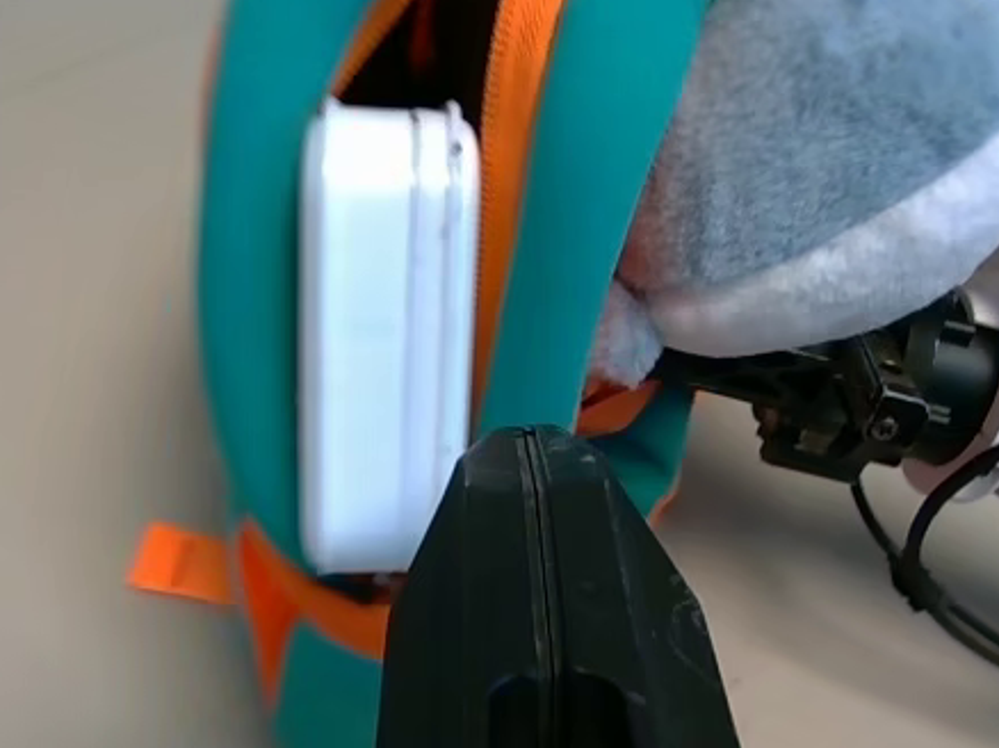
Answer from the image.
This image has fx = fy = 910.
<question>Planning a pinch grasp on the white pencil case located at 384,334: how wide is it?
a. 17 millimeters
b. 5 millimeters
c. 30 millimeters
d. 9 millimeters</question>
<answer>c. 30 millimeters</answer>
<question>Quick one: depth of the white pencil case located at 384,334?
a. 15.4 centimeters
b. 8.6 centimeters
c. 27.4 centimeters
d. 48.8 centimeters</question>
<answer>a. 15.4 centimeters</answer>
